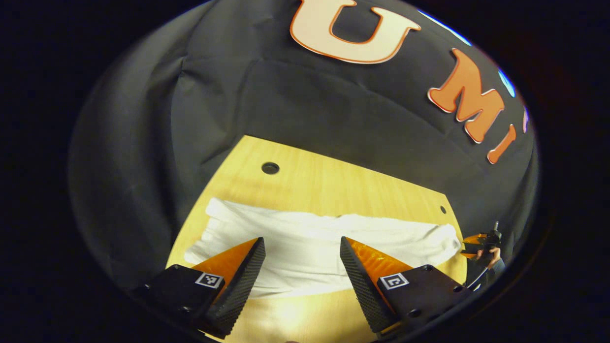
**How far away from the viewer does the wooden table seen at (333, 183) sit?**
49.0 cm

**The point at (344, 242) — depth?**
12.7 cm

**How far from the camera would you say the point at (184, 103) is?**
31.7 cm

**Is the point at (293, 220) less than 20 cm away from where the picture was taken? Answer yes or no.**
no

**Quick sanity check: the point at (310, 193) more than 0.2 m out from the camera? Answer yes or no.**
yes

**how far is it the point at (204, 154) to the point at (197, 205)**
21.8 cm

